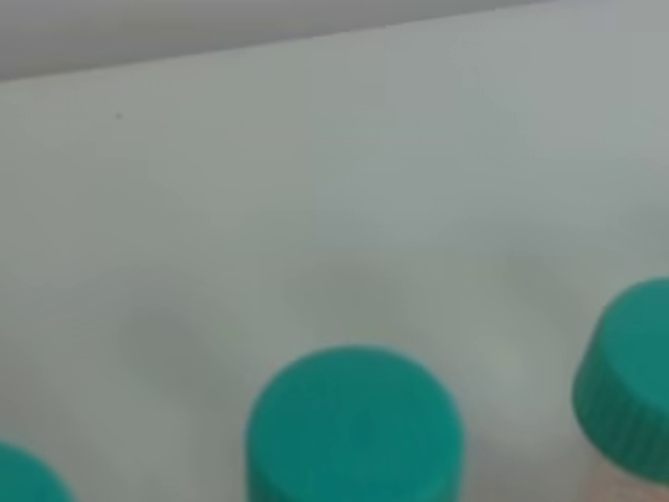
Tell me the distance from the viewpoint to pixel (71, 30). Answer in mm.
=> 348 mm
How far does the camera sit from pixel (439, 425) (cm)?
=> 11.9 cm
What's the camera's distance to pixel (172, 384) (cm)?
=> 27.9 cm
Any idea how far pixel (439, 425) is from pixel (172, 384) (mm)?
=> 165 mm
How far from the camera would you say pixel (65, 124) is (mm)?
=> 326 mm
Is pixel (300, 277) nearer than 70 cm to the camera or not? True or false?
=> True
